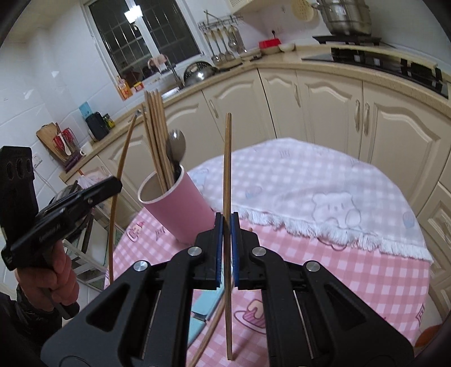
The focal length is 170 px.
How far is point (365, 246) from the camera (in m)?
0.156
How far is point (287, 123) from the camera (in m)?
1.151
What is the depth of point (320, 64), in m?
0.566
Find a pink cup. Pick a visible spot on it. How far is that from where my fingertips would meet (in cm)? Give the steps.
Where the fingertips would meet: pixel (228, 222), depth ~ 12.9 cm
Pink cup: pixel (182, 209), depth ~ 22.6 cm
Ahead = object depth - fingertip depth = 22.6 - 12.9 = 9.7 cm
Right of the fingertips ~ -6.1 cm
Down from the fingertips ~ 1.1 cm
Straight-line distance = sqrt(ahead**2 + right**2 + down**2) = sqrt(9.7**2 + (-6.1)**2 + 1.1**2) = 11.5 cm
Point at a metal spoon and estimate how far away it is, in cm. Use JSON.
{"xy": [176, 143], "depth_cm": 24.2}
